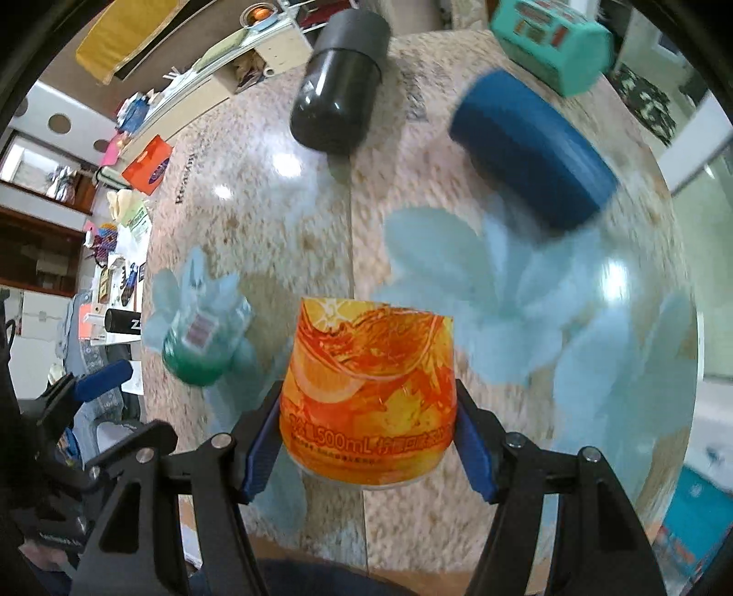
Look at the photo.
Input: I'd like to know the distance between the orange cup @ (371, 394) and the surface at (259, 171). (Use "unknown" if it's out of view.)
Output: About 11 inches.
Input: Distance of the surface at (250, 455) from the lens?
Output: About 3 inches.
